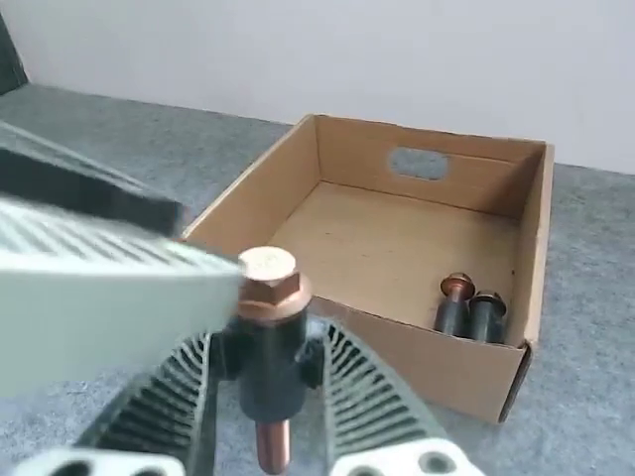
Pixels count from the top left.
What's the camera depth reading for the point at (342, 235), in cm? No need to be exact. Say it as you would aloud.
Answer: Thirty-six centimetres
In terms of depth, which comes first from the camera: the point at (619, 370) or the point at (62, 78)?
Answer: The point at (619, 370)
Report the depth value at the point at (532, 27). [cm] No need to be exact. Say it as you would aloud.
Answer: Thirty-seven centimetres
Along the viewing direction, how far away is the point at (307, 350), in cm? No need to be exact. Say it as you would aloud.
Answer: Twelve centimetres
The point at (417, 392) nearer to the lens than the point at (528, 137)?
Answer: Yep
